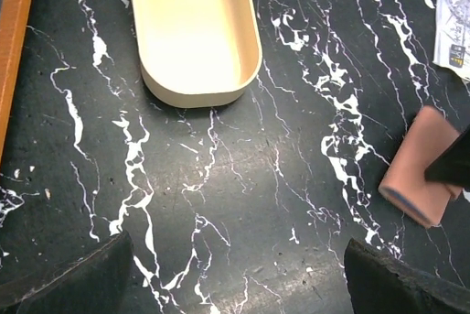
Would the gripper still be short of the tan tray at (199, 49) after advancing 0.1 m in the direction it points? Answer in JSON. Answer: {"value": true}
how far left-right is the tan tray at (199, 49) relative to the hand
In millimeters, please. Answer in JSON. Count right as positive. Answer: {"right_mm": -39}
